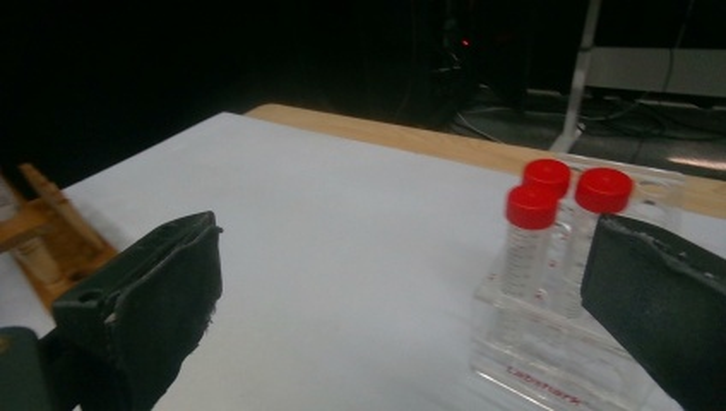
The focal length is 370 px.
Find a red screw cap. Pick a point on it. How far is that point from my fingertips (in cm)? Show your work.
Where the fingertips would meet: pixel (391, 226), depth ≈ 11.2 cm
Red screw cap: pixel (545, 175), depth ≈ 16.6 cm
Ahead = object depth − fingertip depth = 16.6 − 11.2 = 5.4 cm
Right of the fingertips ≈ 7.3 cm
Down from the fingertips ≈ -2.0 cm
Total distance = √(ahead² + right² + down²) = √(5.4² + 7.3² + (-2.0)²) = 9.3 cm
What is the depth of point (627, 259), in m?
0.07
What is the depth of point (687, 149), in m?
1.43
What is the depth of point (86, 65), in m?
0.91
